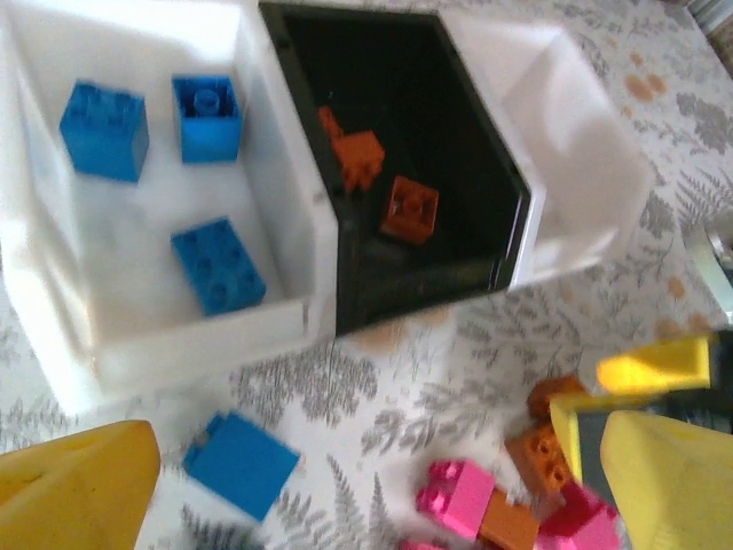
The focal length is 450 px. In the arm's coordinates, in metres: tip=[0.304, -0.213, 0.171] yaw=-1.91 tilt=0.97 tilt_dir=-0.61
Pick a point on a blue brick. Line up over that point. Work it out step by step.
Blue brick: pixel (242, 462)
Going straight down, the gripper lands at: (277, 471)
Offset right in the picture ~ -0.015 m
Offset up in the picture ~ 0.004 m
Picture right, in the arm's axes = (cos(yaw), sin(yaw)) = (cos(-1.91), sin(-1.91)) = (-0.333, -0.943)
Picture up, in the arm's axes = (-sin(yaw), cos(yaw)) = (0.943, -0.333)
Move = offset right * picture right + offset up * picture up = -0.015 * (-0.333, -0.943) + 0.004 * (0.943, -0.333) = (0.009, 0.013) m
Goal = tip + move = (0.304, -0.213) + (0.009, 0.013) = (0.313, -0.200) m
Length of the move = sqrt(0.009**2 + 0.013**2) = 0.016 m
Lined up before the move (within 0.02 m)? 0.016 < 0.02, so yes
